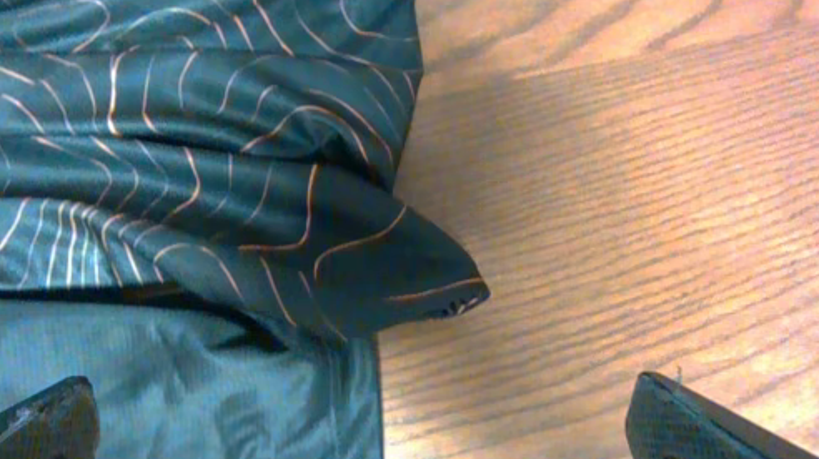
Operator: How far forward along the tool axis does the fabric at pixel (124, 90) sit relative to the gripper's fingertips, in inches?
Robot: Something like 6.4 in.
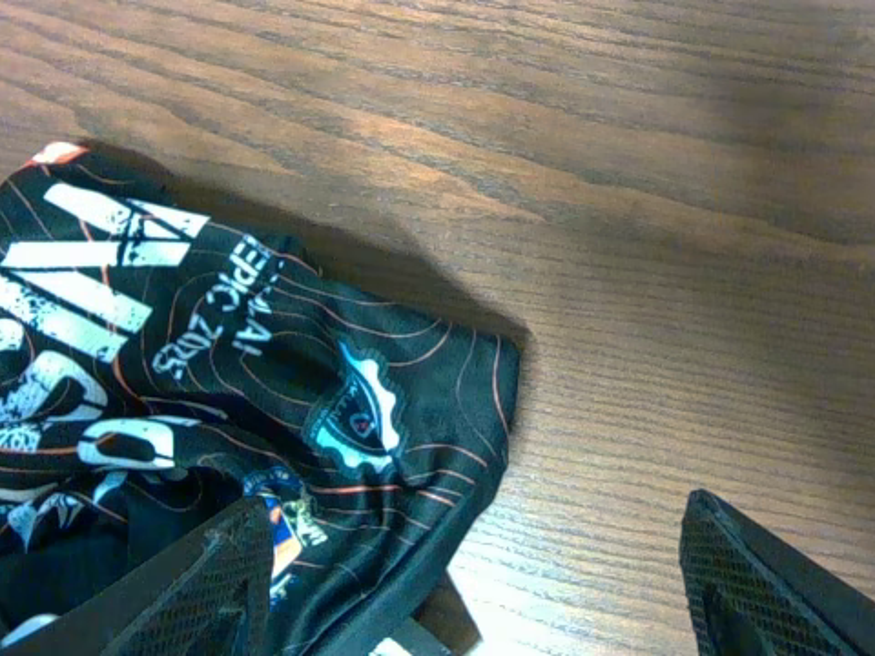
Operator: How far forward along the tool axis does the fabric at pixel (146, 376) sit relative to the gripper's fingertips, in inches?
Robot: Something like 4.3 in.
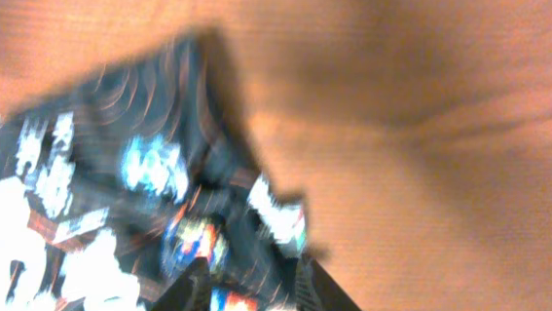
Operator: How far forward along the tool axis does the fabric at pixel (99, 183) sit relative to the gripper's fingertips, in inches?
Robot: Something like 4.8 in.
